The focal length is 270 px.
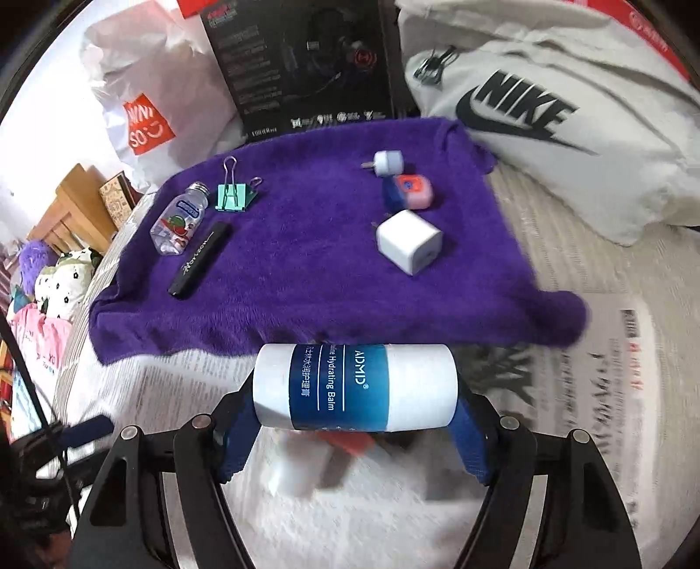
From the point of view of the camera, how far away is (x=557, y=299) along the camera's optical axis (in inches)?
4.15

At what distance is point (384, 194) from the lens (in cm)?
19.3

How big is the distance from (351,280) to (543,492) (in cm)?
17.5

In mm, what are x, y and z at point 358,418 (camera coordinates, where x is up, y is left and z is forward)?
(-43, -1, 90)

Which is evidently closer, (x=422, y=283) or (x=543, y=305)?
(x=543, y=305)

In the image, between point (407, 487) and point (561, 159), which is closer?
point (407, 487)

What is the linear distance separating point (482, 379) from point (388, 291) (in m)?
0.076

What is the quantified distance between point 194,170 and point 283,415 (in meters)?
0.306

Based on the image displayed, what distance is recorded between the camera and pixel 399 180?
0.186 metres

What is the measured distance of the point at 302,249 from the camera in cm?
19.2

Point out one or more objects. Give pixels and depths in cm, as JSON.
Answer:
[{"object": "white cube charger", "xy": [409, 241], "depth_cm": 14.9}, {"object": "fuzzy purple towel", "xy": [315, 263], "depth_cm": 18.3}, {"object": "flat black bar", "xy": [200, 259], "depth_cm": 19.5}]

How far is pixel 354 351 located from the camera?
0.324 feet

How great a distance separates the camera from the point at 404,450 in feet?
0.394

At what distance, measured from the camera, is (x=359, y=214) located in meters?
0.201

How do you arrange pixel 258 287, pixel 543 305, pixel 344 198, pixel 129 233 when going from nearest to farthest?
pixel 543 305
pixel 258 287
pixel 344 198
pixel 129 233

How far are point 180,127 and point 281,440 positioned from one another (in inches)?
14.37

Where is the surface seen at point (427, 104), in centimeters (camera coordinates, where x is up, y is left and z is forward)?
(22.0, -8.2, 24.2)

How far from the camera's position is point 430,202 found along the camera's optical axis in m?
0.186
